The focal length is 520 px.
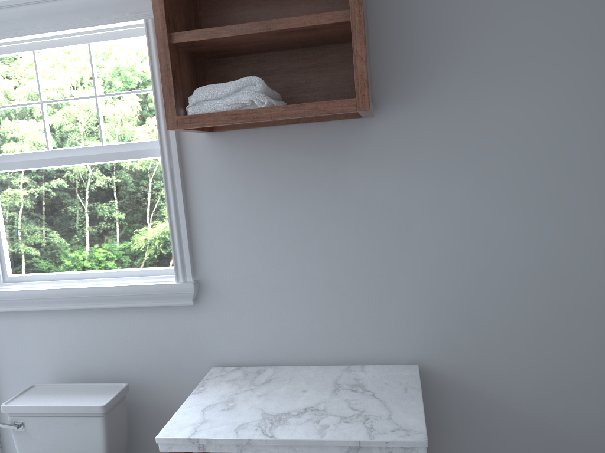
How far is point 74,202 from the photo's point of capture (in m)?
13.5

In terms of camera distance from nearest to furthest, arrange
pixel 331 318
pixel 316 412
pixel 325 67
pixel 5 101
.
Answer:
pixel 316 412 < pixel 325 67 < pixel 331 318 < pixel 5 101

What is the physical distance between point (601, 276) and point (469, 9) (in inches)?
41.2

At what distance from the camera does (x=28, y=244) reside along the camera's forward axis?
13115mm

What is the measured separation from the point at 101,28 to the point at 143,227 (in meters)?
12.2

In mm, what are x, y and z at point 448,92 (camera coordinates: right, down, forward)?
(515, -474, 1854)

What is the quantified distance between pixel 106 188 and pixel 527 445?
1322 centimetres

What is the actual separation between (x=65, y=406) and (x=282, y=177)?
1.20m

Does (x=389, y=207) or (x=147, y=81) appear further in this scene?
(x=147, y=81)

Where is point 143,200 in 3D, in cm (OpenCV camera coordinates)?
(-420, -69, 1383)

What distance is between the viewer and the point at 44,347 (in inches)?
90.1

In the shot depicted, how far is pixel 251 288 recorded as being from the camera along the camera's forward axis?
2085 millimetres

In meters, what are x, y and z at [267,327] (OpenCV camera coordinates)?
(-0.14, 0.41, 2.10)

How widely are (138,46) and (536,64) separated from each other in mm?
14151

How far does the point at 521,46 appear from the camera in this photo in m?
1.79

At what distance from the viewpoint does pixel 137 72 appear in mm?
14145

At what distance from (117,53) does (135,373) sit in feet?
44.8

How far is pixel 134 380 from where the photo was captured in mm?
2236

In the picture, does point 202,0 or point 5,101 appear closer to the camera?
point 202,0

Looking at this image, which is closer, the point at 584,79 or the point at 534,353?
the point at 584,79

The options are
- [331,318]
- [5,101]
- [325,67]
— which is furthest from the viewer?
[5,101]

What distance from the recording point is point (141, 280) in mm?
2174

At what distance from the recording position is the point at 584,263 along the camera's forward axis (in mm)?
1865
